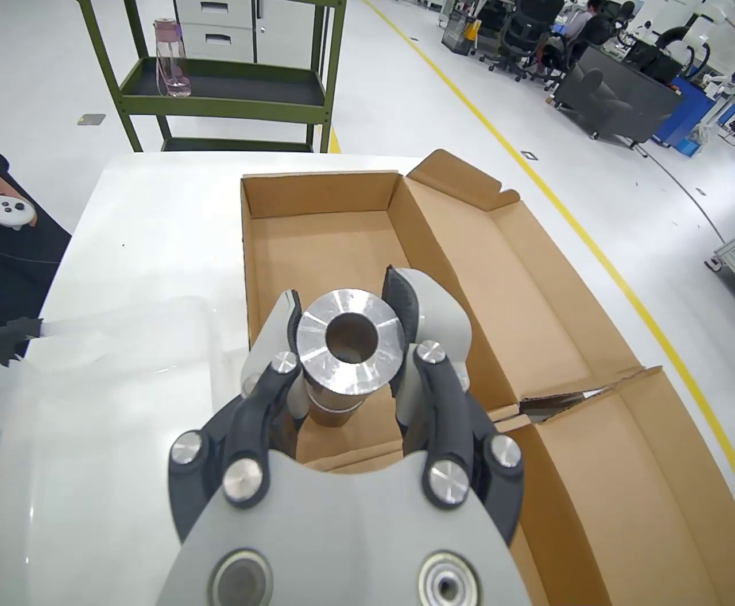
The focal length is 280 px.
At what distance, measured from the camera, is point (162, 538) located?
195 mm

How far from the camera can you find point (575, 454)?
0.21 meters

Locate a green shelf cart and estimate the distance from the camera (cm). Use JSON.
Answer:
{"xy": [228, 86], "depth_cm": 94.9}

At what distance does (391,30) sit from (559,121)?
2.28 metres

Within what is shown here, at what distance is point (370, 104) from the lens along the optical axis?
1919 mm

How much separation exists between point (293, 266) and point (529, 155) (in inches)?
87.51

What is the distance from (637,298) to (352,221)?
1.64m

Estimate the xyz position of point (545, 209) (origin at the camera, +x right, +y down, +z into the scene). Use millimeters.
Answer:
(1085, -482, 1532)

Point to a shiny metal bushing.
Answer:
[348,350]

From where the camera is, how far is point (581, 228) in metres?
1.49

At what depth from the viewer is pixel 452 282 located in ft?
0.96

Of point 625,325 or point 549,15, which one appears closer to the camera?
point 625,325

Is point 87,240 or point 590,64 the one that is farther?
point 590,64

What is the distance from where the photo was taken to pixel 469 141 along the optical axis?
184.8 centimetres

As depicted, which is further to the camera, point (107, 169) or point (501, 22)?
point (501, 22)

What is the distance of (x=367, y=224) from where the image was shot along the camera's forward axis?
0.40 meters

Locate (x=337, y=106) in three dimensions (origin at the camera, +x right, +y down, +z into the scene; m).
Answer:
(-0.144, -1.269, 1.830)

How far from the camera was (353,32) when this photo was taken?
285.4 cm

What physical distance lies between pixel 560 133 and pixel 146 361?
10.198 ft
